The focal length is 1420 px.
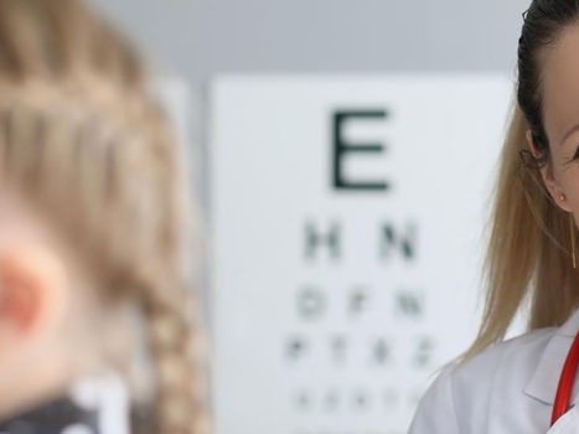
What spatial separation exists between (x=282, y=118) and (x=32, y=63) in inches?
94.8

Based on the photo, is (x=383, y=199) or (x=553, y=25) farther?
(x=383, y=199)

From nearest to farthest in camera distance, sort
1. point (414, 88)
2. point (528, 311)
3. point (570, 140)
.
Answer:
1. point (570, 140)
2. point (528, 311)
3. point (414, 88)

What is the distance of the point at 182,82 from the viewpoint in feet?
9.39

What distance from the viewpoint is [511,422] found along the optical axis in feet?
4.55

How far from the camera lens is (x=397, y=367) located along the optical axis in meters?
2.94

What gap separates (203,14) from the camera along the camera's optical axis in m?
2.88

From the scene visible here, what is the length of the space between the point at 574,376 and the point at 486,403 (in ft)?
0.30

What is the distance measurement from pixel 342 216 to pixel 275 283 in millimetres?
197

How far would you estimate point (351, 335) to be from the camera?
2948mm

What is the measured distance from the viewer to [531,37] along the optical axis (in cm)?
135

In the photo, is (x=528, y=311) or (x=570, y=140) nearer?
(x=570, y=140)

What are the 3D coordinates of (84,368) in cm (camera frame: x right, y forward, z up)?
(-7, 51, -5)

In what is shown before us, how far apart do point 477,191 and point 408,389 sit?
438 mm

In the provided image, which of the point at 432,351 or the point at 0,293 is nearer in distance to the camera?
the point at 0,293

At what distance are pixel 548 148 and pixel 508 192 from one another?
16 centimetres

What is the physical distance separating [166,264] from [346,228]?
240cm

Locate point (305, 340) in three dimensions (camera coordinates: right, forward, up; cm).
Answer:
(3, 294, -26)

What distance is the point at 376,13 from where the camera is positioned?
113 inches

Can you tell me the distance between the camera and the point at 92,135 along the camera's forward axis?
0.49 meters

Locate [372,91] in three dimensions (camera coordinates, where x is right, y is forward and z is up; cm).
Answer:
(17, 287, 26)

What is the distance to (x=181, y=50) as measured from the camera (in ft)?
9.49

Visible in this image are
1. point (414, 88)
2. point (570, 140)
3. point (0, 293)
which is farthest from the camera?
point (414, 88)
